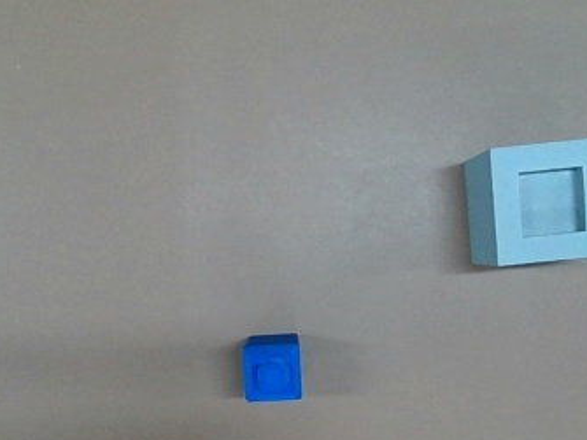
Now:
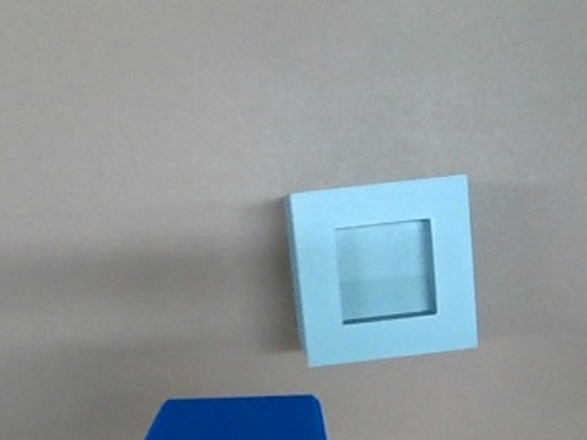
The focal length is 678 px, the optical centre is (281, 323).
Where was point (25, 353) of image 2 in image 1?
[276, 270]
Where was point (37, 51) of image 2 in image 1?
[298, 61]
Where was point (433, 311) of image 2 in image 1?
[584, 229]
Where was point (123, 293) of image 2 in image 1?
[348, 229]
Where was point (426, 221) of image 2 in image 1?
[578, 169]
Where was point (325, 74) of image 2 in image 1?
[495, 77]
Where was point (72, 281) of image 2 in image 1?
[313, 219]
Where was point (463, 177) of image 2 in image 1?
out of view
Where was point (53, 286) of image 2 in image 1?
[299, 223]
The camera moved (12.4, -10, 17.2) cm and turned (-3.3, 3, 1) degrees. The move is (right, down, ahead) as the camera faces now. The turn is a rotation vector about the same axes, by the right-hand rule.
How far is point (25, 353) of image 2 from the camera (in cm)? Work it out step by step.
Same point in image 1: (276, 270)
Lens distortion: small
Without the rotation = (276, 270) rotated by (3.3, -3, -1) degrees = (239, 231)
Shift in x = 239 - 25 = 214 px
Pixels from centre = 239 - 281 = -42 px
Depth = (focal length × move right - pixels from centre × move ahead) / shift = (678 × 12.4 - (-42) × 17.2) / 214 = (8407.2 - (-722.4)) / 214 = 9129.6 / 214 = 42.7 cm
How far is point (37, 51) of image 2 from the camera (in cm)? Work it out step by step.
Same point in image 1: (298, 61)
Lens distortion: small
Without the rotation = (298, 61) rotated by (3.3, -3, -1) degrees = (257, 15)
Shift in x = 257 - 37 = 220 px
Pixels from centre = 257 - 281 = -24 px
Depth = (focal length × move right - pixels from centre × move ahead) / shift = (678 × 12.4 - (-24) × 17.2) / 220 = (8407.2 - (-412.8)) / 220 = 8820 / 220 = 40.1 cm
